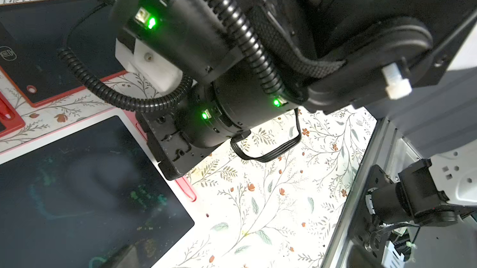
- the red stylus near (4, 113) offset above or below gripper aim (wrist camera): Up 0.4 cm.
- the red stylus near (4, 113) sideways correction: Left 24.7 cm.
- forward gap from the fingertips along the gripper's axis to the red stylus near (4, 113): 14.8 cm.
